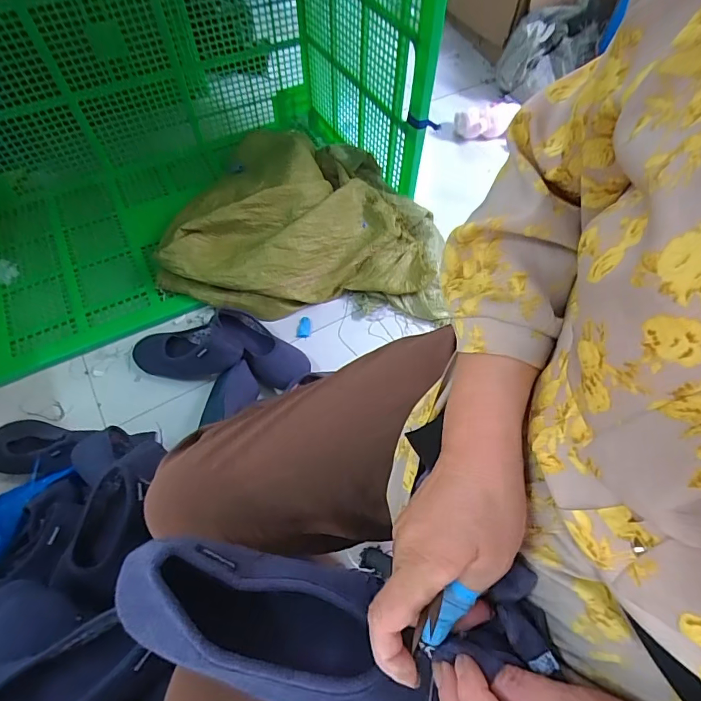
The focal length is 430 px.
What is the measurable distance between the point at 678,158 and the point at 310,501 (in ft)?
0.994

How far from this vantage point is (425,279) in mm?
960

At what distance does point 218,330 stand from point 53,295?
0.454 metres

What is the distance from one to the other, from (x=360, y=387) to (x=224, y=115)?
119.7 centimetres

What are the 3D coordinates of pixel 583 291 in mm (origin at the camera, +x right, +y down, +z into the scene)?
(117, -30, 214)

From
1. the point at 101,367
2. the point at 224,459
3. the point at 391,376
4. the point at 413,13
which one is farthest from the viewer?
the point at 101,367

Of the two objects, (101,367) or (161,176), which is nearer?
(101,367)

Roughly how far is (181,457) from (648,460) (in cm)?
32.8

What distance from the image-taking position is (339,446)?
350 millimetres

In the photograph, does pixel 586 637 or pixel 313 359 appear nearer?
pixel 586 637

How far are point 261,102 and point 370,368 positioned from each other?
119.7 cm

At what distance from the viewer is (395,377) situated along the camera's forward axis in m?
0.384

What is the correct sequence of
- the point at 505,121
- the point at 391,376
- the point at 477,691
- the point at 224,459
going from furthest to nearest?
the point at 505,121 → the point at 391,376 → the point at 224,459 → the point at 477,691

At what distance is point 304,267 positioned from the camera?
968 mm

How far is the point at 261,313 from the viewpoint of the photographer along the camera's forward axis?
97.9 cm

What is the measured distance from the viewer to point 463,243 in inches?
12.27

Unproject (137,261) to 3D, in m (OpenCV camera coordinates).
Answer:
(-0.521, -0.218, 1.046)

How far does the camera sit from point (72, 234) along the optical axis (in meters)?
1.080

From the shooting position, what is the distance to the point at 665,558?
17.2 cm

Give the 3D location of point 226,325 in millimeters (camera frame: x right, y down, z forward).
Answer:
(-274, -56, 943)

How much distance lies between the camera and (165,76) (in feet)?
3.591

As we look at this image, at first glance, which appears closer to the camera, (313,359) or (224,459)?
(224,459)

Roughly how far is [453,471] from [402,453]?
0.239ft
